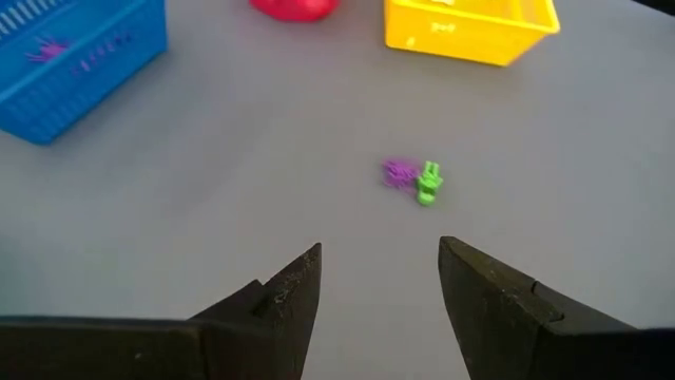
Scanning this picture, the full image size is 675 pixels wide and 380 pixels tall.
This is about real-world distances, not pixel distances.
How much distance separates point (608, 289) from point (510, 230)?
87 mm

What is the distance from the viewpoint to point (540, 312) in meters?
0.061

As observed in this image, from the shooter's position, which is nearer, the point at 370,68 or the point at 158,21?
the point at 158,21

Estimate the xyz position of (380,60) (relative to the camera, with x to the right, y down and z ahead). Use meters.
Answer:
(0.037, -0.124, 0.319)

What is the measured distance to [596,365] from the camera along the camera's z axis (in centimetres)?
4.7

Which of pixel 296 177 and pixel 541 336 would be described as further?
pixel 296 177

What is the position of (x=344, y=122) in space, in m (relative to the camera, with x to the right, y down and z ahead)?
(0.003, -0.058, 0.285)

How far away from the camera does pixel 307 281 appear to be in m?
0.080

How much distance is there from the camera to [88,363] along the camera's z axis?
3.6 cm

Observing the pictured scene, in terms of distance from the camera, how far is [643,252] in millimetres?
283

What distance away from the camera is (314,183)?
259mm

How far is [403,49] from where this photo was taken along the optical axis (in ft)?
1.079

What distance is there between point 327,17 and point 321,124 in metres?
0.124

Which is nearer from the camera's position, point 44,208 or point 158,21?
point 44,208

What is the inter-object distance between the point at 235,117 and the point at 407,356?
8.44 inches

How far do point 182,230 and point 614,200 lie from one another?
35.7cm

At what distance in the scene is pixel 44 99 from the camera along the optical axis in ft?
0.685

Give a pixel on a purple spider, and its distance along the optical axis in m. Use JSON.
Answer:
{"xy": [400, 171], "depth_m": 0.266}
